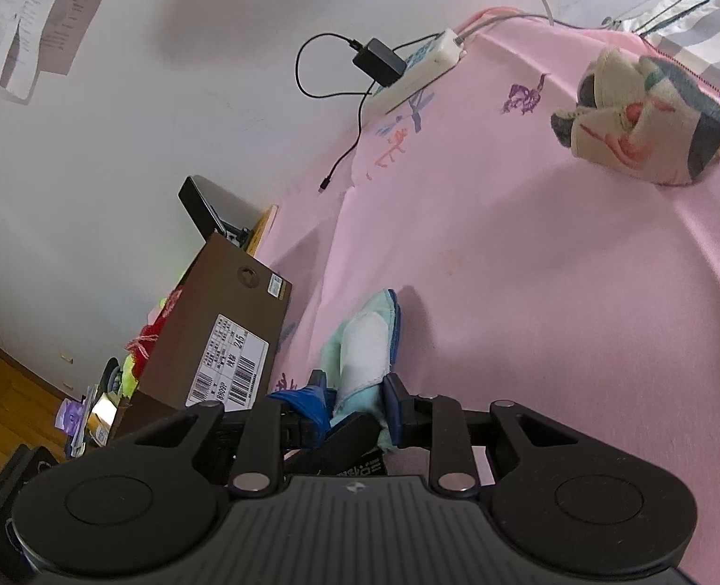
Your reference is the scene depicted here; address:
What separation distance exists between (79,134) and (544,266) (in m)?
0.953

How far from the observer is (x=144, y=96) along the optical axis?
21.18 inches

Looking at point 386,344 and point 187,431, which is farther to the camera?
point 386,344

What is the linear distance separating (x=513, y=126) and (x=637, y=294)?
0.550 feet

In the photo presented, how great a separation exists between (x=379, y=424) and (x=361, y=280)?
0.164 meters

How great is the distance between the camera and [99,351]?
1.308m

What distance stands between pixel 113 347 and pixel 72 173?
89.1cm

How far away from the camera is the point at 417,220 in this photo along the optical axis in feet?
0.842

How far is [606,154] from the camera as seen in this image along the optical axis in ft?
0.387

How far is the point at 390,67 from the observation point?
41.3cm

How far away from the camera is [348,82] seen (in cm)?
54.2

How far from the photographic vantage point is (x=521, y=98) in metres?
0.225

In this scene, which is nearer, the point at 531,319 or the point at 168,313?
the point at 531,319

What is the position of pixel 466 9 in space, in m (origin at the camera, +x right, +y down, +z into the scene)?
(0.178, -0.470, 0.419)

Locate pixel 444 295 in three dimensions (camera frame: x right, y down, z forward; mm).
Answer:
(47, 1, 194)

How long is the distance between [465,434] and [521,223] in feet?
0.448

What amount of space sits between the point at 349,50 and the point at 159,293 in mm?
886

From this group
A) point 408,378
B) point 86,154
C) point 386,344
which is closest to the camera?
point 386,344

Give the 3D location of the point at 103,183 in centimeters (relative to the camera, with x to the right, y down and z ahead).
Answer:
(-65.5, -27.9, 68.5)

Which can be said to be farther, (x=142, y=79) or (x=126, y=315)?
(x=126, y=315)

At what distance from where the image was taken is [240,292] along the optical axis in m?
0.347

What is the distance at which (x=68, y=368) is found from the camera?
1.535 meters

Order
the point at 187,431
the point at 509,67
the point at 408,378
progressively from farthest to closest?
the point at 509,67, the point at 408,378, the point at 187,431
